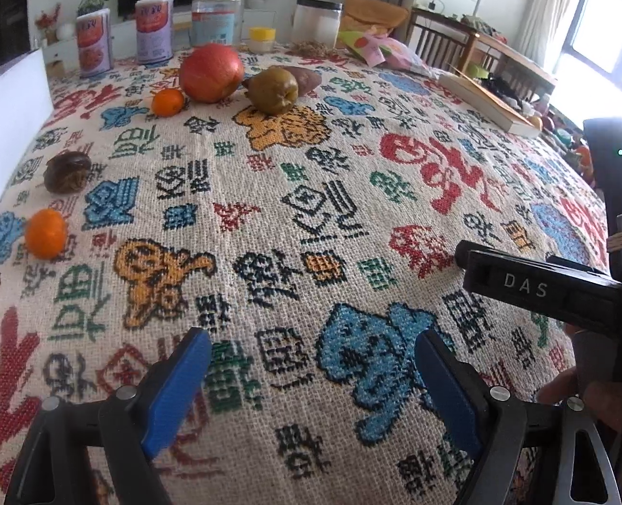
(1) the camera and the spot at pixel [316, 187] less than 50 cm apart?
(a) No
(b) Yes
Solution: b
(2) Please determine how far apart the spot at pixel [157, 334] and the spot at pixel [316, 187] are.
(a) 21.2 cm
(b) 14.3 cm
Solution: b
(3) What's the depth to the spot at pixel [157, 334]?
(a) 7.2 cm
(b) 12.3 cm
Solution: b
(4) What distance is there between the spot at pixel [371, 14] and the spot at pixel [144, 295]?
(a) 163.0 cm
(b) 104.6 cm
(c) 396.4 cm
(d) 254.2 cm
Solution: d
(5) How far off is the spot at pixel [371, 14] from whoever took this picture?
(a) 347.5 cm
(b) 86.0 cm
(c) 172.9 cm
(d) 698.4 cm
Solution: c
